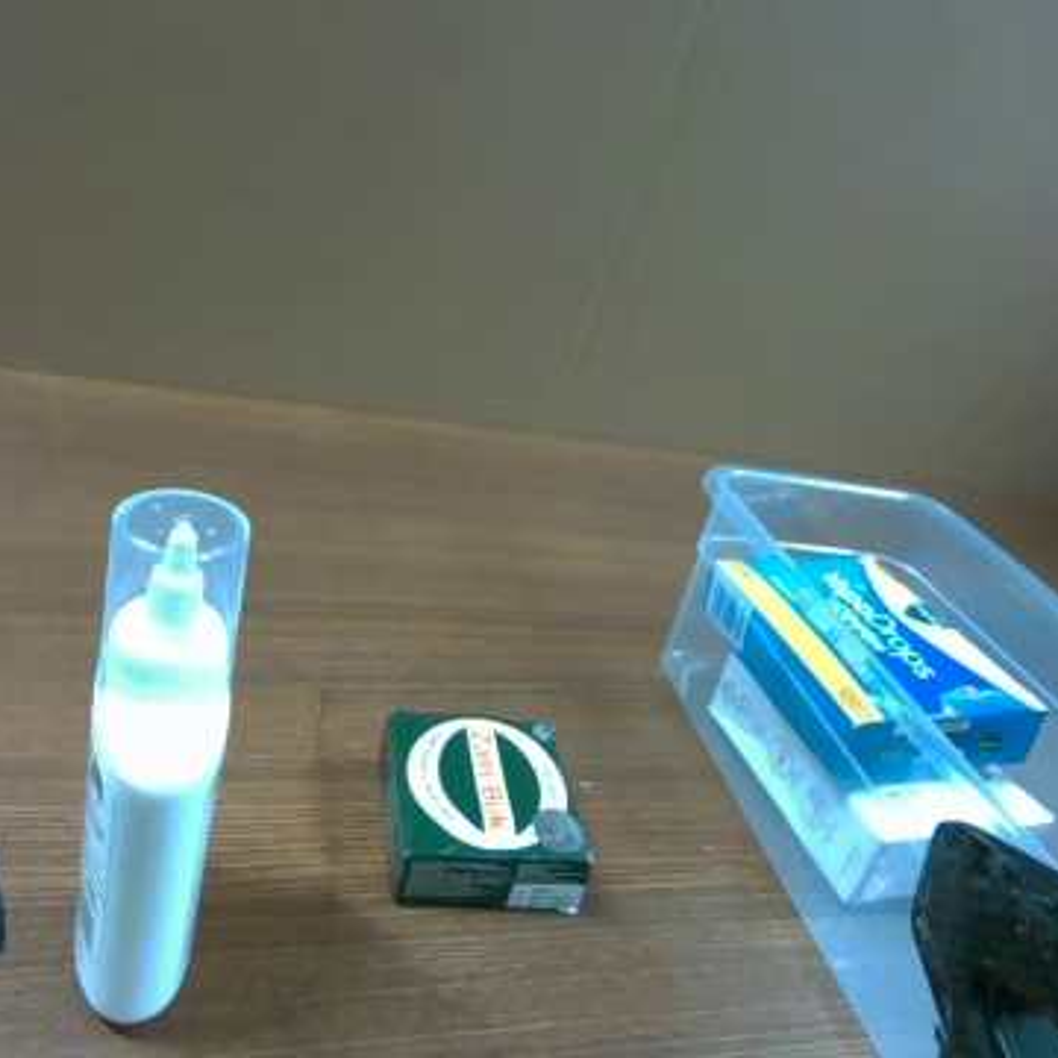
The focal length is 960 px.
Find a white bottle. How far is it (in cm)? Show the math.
Pixel: (163, 671)
Opposite edges: (93, 750), (219, 765)
Span in the image = sqrt((219 - 93)^2 + (765 - 750)^2) = 127 px
Real span ≈ 2.7 cm
Depth = focal length * real span / span in the image = 960 * 2.7 / 127 = 20.4 cm
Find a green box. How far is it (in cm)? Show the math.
Pixel: (492, 850)
Opposite edges: (385, 807), (576, 817)
Span in the image = sqrt((576 - 385)^2 + (817 - 807)^2) = 191 px
Real span ≈ 6.3 cm
Depth = focal length * real span / span in the image = 960 * 6.3 / 191 = 31.7 cm
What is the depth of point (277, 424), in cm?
58.0
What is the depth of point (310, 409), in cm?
60.7
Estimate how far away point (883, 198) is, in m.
0.61
